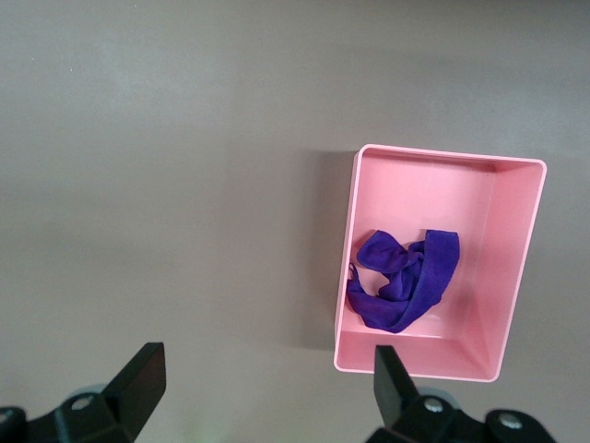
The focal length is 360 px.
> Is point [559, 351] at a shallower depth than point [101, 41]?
nope
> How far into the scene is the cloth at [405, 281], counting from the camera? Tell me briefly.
Measured from the camera, the cloth at [405, 281] is 54.5 cm away.
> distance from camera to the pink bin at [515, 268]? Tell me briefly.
The pink bin at [515, 268] lies at roughly 48.7 cm from the camera.
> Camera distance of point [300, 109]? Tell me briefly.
Along the camera's viewing axis, point [300, 109] is 53.1 cm out.
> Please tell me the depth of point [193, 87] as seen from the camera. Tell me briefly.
Along the camera's viewing axis, point [193, 87] is 52.5 cm out.
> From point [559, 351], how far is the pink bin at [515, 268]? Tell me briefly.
The real-world distance between point [559, 351] and the pink bin at [515, 268] is approximately 25.4 cm.
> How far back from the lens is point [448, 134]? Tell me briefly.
In this image, the depth of point [448, 134] is roughly 53.7 cm.
